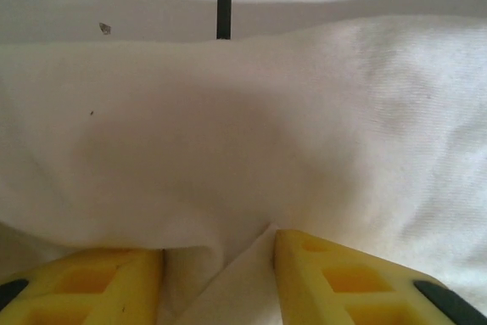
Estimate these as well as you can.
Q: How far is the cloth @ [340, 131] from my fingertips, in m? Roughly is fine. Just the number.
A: 0.05
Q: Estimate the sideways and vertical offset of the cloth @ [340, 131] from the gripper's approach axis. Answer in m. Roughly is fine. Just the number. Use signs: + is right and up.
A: 0.03, 0.03
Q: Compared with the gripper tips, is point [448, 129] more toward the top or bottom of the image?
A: top
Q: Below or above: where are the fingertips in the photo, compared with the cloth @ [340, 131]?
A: below
